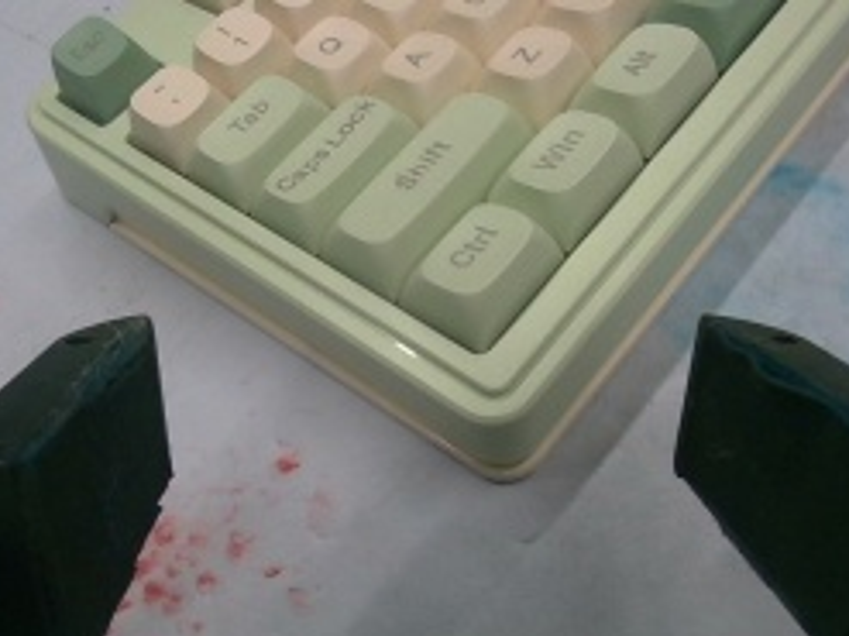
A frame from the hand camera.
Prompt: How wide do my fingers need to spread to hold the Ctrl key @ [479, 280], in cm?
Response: 2.2

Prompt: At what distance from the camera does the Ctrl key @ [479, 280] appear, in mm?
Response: 115

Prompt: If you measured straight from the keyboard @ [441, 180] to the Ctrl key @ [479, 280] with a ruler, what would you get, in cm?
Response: 2.2

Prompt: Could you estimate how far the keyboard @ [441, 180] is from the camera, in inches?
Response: 5.0

